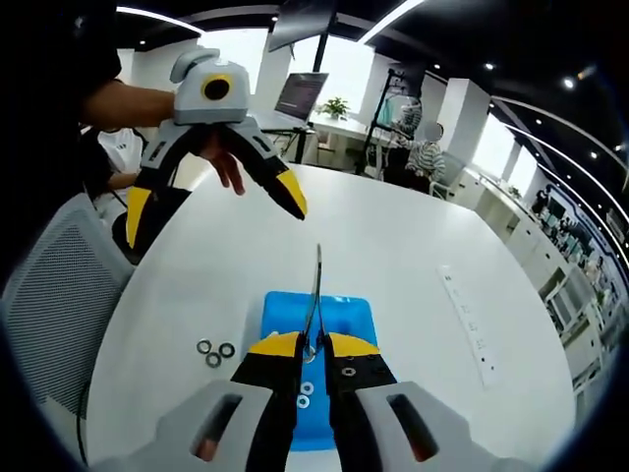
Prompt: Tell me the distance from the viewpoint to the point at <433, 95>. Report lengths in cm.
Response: ~293.0 centimeters

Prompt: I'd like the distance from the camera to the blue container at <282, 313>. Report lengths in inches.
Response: ~9.4 inches

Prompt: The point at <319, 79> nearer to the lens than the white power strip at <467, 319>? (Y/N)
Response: N

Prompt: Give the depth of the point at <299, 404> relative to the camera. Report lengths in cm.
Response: ~16.8 centimeters

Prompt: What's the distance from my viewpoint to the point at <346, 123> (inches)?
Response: ~94.9 inches

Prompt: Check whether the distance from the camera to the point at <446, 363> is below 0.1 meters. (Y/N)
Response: N

